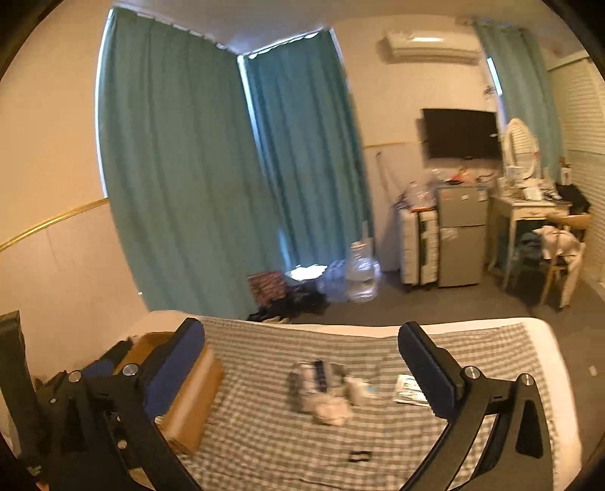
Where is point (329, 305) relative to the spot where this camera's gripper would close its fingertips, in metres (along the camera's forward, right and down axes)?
(1.646, 0.208, 0.371)

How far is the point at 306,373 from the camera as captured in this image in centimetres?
44.6

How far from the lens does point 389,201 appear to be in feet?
6.127

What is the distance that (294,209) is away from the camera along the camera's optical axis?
7.305 ft

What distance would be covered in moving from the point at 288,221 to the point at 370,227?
79.4 centimetres

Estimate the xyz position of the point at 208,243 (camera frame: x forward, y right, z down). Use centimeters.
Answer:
(136.0, -58.2, -5.7)

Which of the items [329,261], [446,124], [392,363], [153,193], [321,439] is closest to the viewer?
[321,439]

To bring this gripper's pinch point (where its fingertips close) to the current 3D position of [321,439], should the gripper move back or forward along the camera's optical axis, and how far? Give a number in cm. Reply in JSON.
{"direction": "forward", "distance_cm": 20.4}

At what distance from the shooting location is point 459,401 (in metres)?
0.051

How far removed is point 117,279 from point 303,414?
87.1 centimetres

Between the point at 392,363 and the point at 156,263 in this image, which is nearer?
the point at 392,363

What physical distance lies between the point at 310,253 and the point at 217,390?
6.371ft

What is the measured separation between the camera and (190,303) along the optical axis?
118.4 cm

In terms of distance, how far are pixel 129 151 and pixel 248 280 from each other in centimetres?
124.8

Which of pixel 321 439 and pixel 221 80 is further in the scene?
pixel 221 80

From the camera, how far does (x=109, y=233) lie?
0.710 meters

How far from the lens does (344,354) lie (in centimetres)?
52.6

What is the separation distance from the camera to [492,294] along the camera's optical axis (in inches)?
52.93

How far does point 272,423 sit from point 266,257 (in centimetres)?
176.1

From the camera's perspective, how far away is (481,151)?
1342mm

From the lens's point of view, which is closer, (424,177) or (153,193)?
(153,193)

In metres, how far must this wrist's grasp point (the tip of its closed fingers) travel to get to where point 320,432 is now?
0.381

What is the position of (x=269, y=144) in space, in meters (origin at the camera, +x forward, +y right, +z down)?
(2.023, -0.318, -1.025)

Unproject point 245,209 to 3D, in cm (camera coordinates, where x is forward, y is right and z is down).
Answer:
(181.2, -45.8, -35.3)

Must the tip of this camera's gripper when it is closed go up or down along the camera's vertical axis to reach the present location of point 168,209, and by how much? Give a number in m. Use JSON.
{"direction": "up", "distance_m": 0.270}

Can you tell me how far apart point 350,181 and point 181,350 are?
6.740 ft

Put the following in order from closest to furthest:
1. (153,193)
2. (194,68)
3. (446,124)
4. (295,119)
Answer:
1. (153,193)
2. (194,68)
3. (446,124)
4. (295,119)
